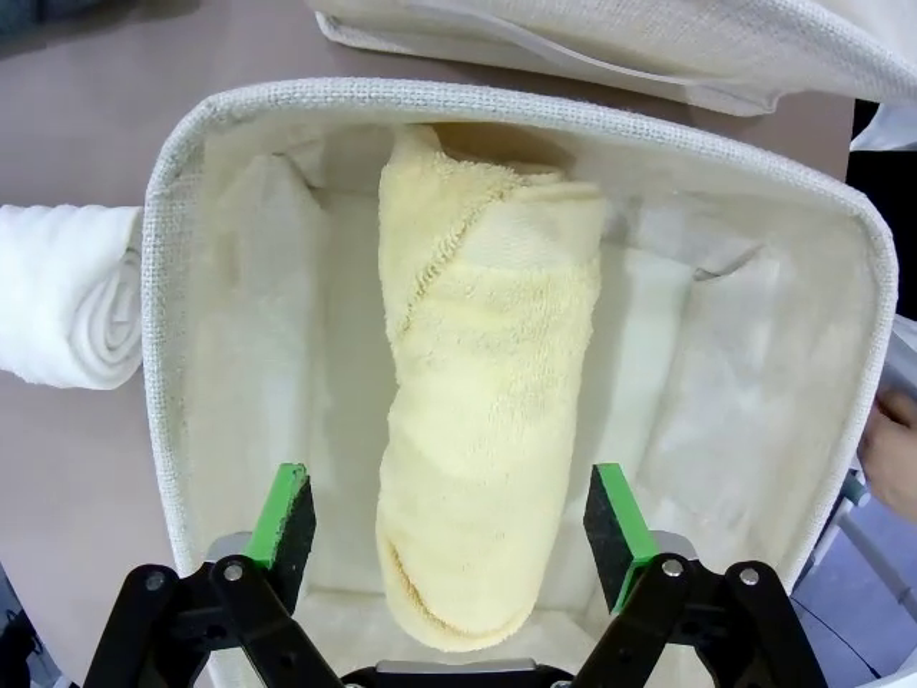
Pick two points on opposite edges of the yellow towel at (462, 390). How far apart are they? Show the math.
Real size ≈ 6.2 cm
Edge pixels: (396, 386), (578, 399)
Size in pixels = √((578 − 396)² + (399 − 386)²) = 182 px
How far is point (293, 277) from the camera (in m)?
0.208
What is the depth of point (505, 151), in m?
0.148
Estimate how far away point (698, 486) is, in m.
0.233
